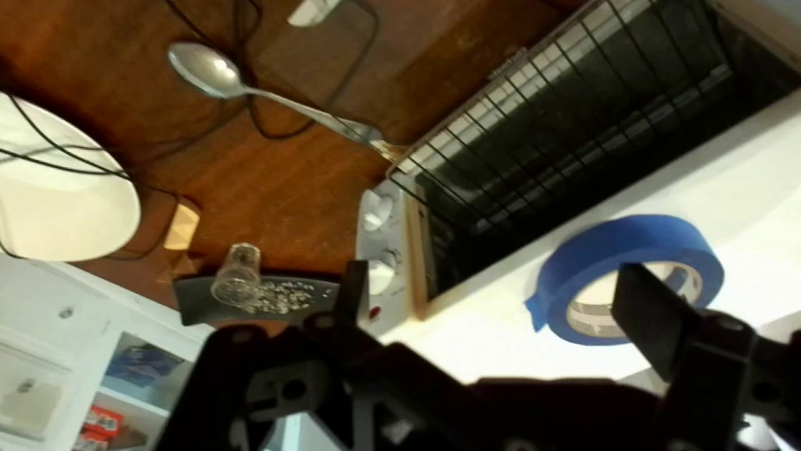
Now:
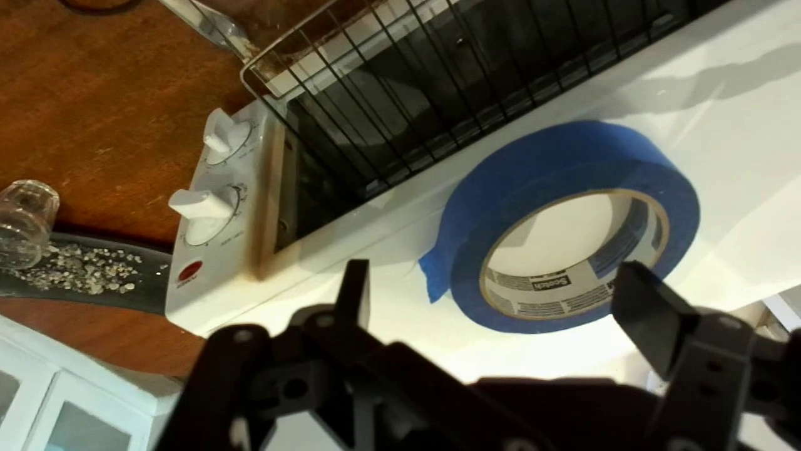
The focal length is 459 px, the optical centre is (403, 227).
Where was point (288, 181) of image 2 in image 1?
[426, 244]
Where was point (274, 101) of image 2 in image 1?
[404, 177]
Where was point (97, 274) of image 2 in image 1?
[285, 300]
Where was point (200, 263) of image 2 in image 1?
[379, 308]
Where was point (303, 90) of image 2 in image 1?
[422, 169]
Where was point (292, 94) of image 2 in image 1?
[415, 172]
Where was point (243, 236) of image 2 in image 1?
[406, 290]
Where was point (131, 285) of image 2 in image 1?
[306, 305]
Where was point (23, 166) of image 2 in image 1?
[237, 234]
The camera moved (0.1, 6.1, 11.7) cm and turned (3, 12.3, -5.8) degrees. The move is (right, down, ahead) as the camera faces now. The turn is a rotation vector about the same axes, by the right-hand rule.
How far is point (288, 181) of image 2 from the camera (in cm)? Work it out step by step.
In image 1: (426, 244)
Lens distortion: small
Corrected for the turn = (426, 244) rotated by (-3, -12.3, 5.8) degrees = (324, 266)
Parallax in y = 266 − 181 = 85 px
Pixels from centre = 266 − 227 = 39 px
Depth = (focal length × move down − pixels from centre × move ahead) / parallax = (459 × 6.1 − 39 × 11.7) / 85 = (2799.9 − 456.3) / 85 = 2343.6 / 85 = 27.6 cm
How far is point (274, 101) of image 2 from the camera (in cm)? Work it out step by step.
In image 1: (404, 177)
Lens distortion: small
Corrected for the turn = (404, 177) rotated by (-3, -12.3, 5.8) degrees = (308, 196)
Parallax in y = 196 − 101 = 95 px
Pixels from centre = 196 − 227 = -31 px
Depth = (focal length × move down − pixels from centre × move ahead) / parallax = (459 × 6.1 − (-31) × 11.7) / 95 = (2799.9 − (-362.7)) / 95 = 3162.6 / 95 = 33.3 cm
